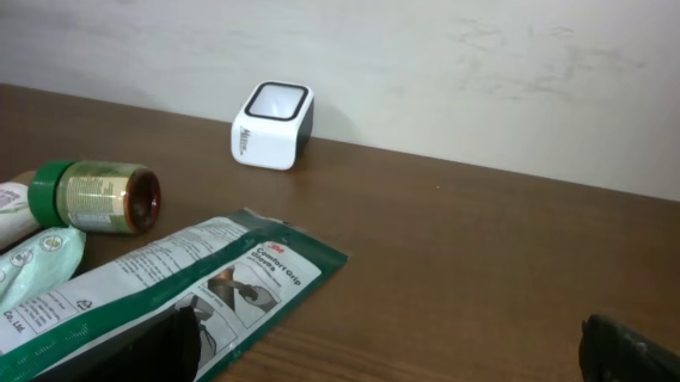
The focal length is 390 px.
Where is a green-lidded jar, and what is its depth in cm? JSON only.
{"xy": [99, 196], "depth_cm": 34.1}
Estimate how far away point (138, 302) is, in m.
0.270
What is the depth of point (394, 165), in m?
0.593
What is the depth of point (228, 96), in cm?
65.1
